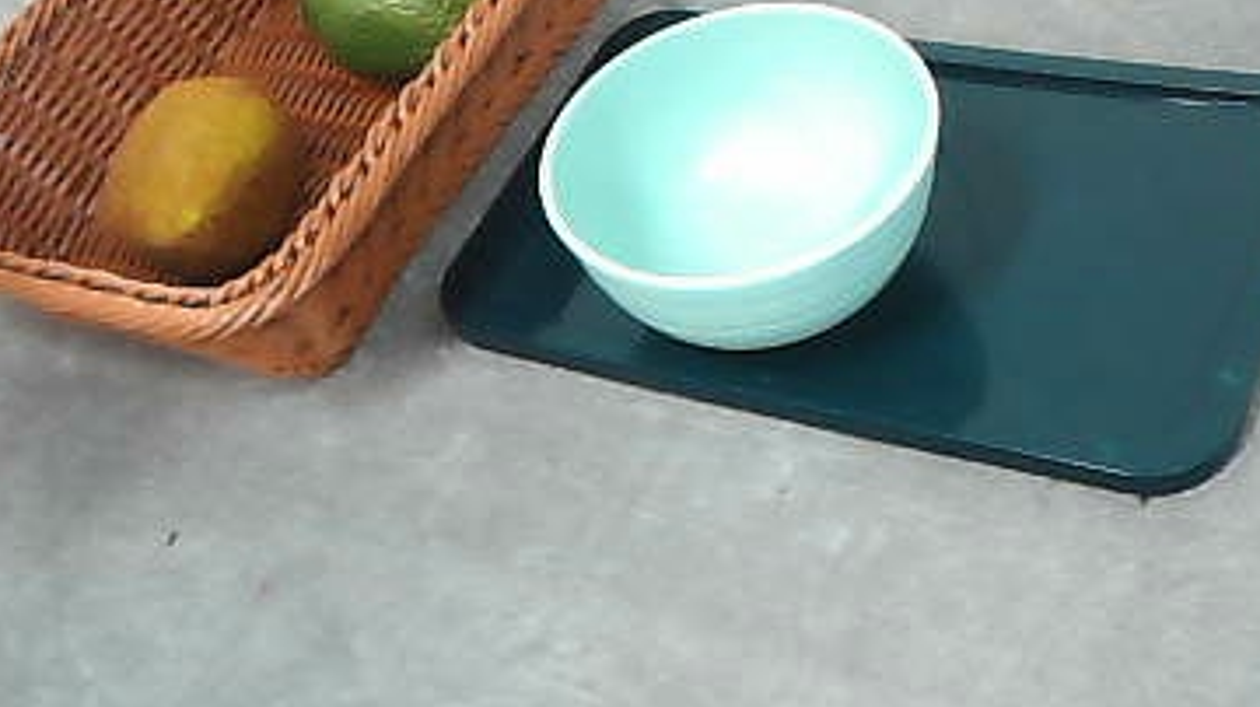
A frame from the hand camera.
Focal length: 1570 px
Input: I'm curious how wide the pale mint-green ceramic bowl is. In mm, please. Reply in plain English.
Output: The breadth of the pale mint-green ceramic bowl is about 116 mm.
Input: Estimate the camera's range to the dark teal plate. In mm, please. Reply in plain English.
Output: In camera coordinates, the dark teal plate has a depth of 471 mm.
